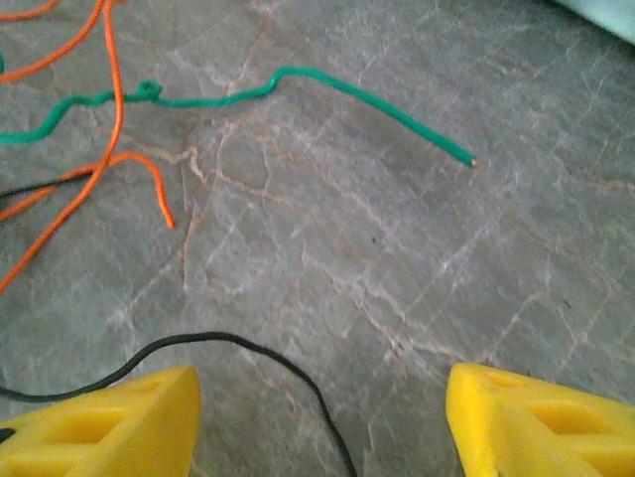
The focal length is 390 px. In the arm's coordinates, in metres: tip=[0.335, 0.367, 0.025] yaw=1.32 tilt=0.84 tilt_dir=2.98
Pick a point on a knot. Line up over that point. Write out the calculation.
Knot: at (149, 88)
Where the gripper would land: (324, 381)
Offset right in the image: about -0.062 m
Offset up in the image: about 0.097 m
Image right, in the arm's axes = (cos(yaw), sin(yaw)) = (cos(1.32), sin(1.32)) = (0.248, 0.969)
Image up, in the arm's axes = (-sin(yaw), cos(yaw)) = (-0.969, 0.248)
Move = offset right * image right + offset up * image up = -0.062 * (0.248, 0.969) + 0.097 * (-0.969, 0.248) = (-0.109, -0.036) m
Target = tip + move = (0.335, 0.367) + (-0.109, -0.036) = (0.226, 0.331) m
Length of the move = sqrt((-0.109)^2 + (-0.036)^2) = 0.115 m
Already lined up (within 0.02 m)? 0.115 >= 0.02, so no
